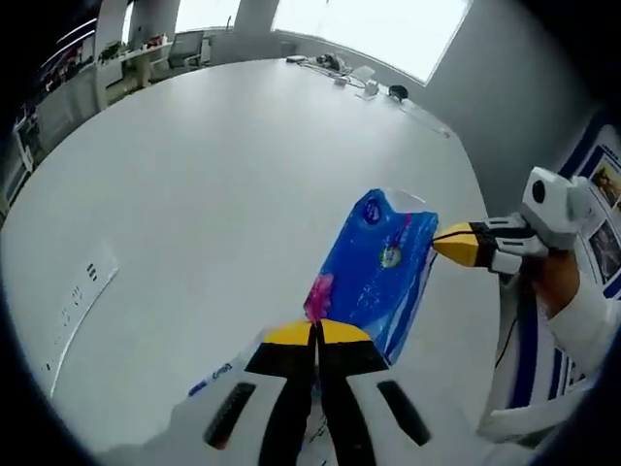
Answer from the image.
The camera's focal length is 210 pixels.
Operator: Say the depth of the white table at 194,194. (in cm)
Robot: 22.8cm
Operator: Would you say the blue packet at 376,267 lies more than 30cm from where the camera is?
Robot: No
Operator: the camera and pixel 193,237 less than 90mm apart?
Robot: No
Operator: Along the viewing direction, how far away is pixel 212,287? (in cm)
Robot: 17.8cm
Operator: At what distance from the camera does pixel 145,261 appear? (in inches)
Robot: 6.4in
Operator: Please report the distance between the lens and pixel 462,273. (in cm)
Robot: 29.7cm
